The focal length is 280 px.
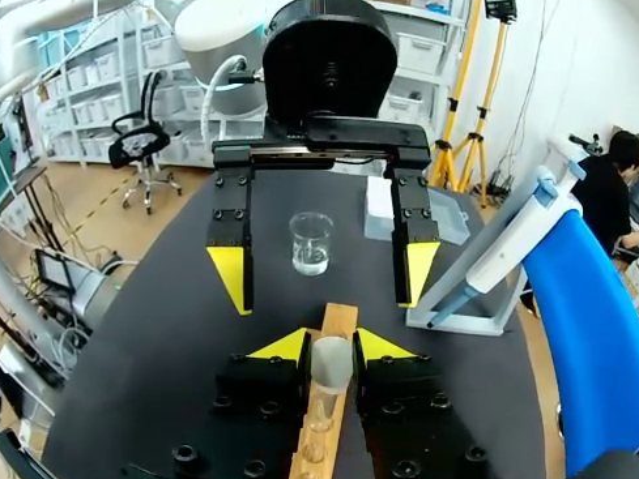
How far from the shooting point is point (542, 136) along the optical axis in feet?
5.854

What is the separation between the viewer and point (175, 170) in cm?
220.9

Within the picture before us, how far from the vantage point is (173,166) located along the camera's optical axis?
7.414 ft

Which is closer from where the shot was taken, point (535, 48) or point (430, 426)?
point (430, 426)

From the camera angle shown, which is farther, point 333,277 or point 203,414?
point 333,277

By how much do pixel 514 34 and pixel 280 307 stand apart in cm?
251.0

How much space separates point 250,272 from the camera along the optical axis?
14.3cm

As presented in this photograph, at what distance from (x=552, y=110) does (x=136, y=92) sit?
3742 millimetres

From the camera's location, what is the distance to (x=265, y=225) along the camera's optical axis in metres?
0.533

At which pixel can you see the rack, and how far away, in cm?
(316,456), 18.0 cm

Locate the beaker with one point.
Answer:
(311, 244)

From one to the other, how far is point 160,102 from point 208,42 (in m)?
2.109

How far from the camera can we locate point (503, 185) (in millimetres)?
2219

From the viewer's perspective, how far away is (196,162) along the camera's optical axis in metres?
2.049

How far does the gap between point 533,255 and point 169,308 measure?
1.533 feet

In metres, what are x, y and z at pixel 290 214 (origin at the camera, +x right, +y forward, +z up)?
(-0.059, 0.561, 0.051)

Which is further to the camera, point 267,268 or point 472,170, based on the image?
point 472,170

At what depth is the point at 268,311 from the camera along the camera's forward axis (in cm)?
39.1

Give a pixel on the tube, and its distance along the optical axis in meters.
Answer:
[331,370], 0.088 meters

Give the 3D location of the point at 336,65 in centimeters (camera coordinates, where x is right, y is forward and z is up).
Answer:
(0.7, 11.6, 8.5)
